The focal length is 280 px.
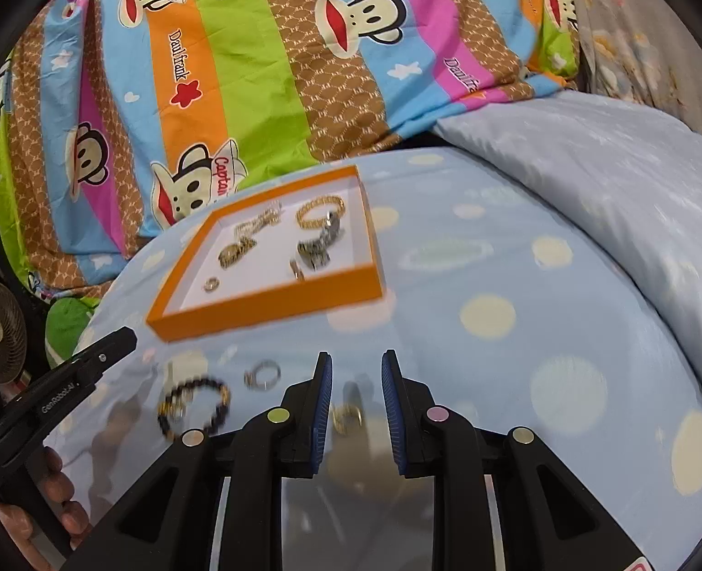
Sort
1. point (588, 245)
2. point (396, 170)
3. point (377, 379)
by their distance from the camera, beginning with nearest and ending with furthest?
1. point (377, 379)
2. point (588, 245)
3. point (396, 170)

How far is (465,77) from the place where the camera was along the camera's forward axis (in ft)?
1.37

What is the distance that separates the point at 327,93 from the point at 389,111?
0.13 metres

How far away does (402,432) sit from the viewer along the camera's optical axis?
0.228 ft

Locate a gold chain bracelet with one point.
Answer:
(320,212)

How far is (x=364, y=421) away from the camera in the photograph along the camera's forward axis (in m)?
0.14

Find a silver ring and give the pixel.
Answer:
(262, 374)

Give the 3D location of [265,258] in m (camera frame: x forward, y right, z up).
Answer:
(0.281, -0.088, 0.028)

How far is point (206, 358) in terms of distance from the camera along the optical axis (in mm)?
197

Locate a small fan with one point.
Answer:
[5,342]

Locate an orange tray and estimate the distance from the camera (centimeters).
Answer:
[263,305], 19.4 centimeters

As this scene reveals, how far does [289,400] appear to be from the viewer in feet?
0.28

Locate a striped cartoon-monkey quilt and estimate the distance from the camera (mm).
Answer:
[218, 97], 422 mm

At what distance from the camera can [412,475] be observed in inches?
2.42

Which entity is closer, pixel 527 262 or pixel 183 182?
pixel 527 262

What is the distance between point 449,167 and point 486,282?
8.75 inches

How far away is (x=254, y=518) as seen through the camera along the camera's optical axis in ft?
0.13

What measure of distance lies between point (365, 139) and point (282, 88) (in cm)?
19.1

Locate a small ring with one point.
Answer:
(212, 283)

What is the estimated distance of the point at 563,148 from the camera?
239 mm

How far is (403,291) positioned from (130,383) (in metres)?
0.26

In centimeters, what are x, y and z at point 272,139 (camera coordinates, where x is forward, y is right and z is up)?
(45.2, -14.4, 26.5)

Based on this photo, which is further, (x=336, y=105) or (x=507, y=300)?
(x=336, y=105)
